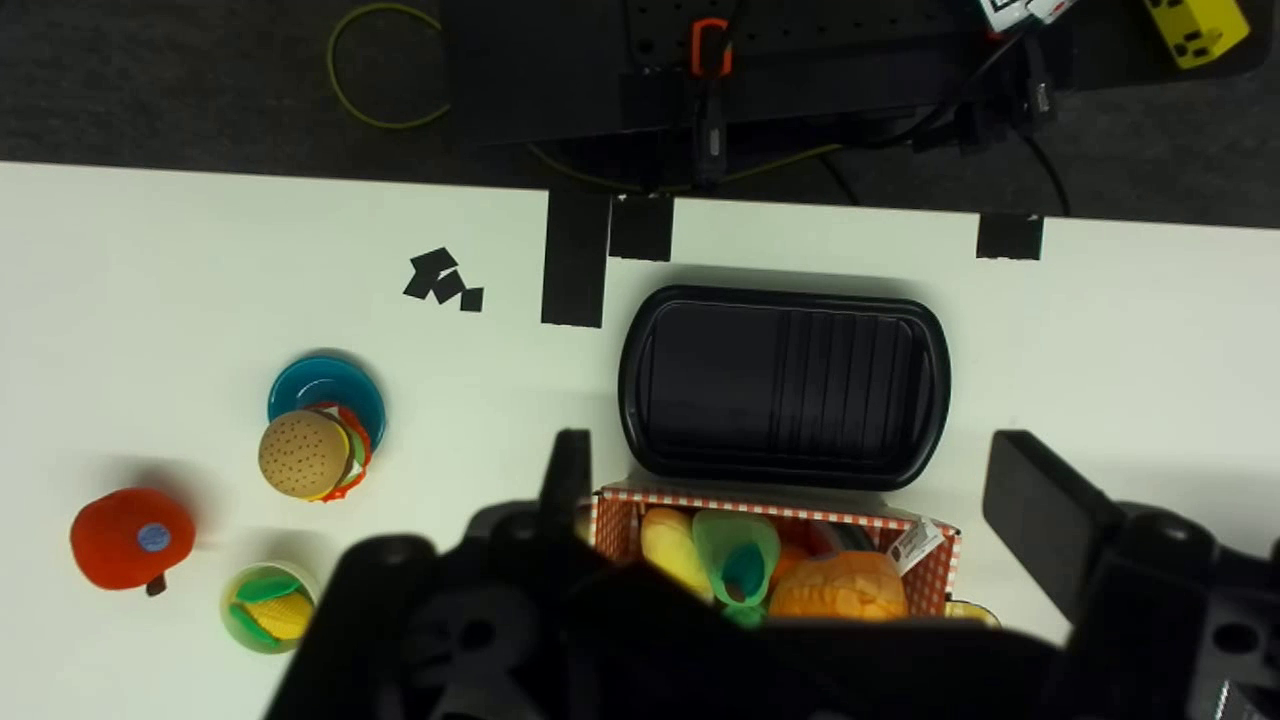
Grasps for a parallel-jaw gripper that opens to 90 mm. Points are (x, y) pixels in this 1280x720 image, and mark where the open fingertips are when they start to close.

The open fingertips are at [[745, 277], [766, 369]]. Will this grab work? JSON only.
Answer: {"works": true}

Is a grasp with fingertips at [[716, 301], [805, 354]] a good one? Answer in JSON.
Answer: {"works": false, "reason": "too_narrow"}

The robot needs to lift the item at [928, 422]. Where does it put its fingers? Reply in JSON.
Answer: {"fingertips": [[760, 376], [770, 279]]}

